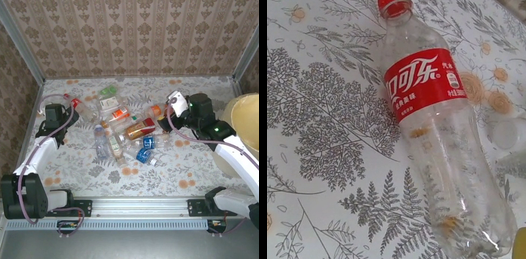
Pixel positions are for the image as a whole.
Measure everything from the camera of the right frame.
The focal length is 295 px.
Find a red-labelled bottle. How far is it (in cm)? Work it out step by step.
Location: (434, 149)
Endpoints: (402, 136), (474, 112)
Apparent span = sqrt((474 - 402)^2 + (136 - 112)^2) = 76 px
True span ≈ 6.0 cm
Depth = focal length * true span / apparent span = 295 * 6.0 / 76 = 23.3 cm
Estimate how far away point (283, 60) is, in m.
0.261
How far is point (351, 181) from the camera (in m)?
0.244
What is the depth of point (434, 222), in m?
0.241
